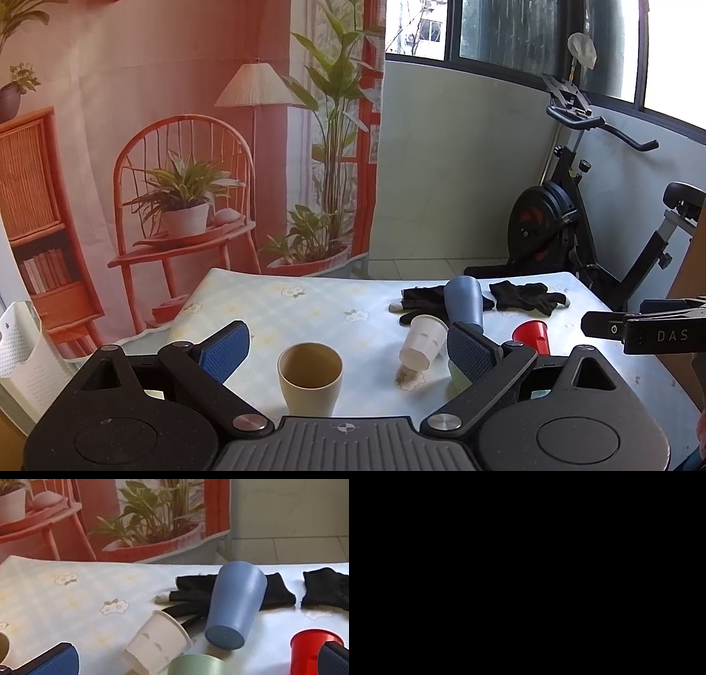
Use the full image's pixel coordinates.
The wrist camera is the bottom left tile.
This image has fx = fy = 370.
- Whats the length of the blue cup at [235, 604]
Tell me briefly.
- Measured end to end, the blue cup at [235, 604] is approximately 12.1 cm.
- 4 cm of clearance, enough for the blue cup at [235, 604]? Write 1 for yes and 0 for no.
- 0
- distance from camera to the blue cup at [235, 604]? Tell me briefly.
- From the viewpoint of this photo, the blue cup at [235, 604] is 46.4 cm away.
- Give the depth of the flowered tablecloth at [58, 604] relative to the camera. Tell me briefly.
- The range from the camera to the flowered tablecloth at [58, 604] is 56.8 cm.
